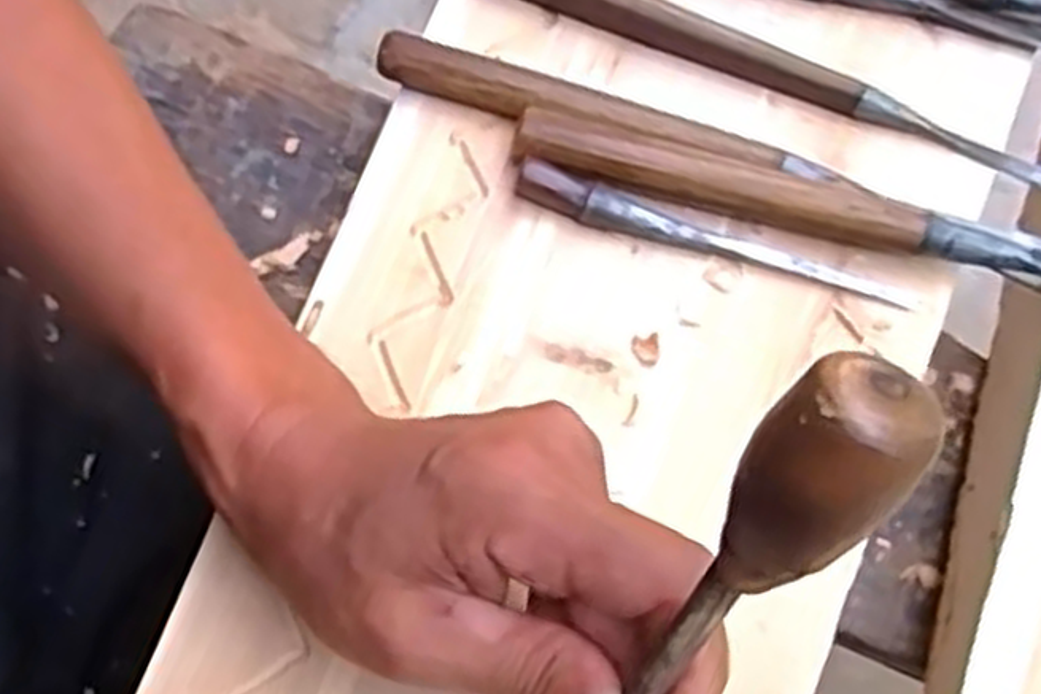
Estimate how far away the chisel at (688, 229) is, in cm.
40.0
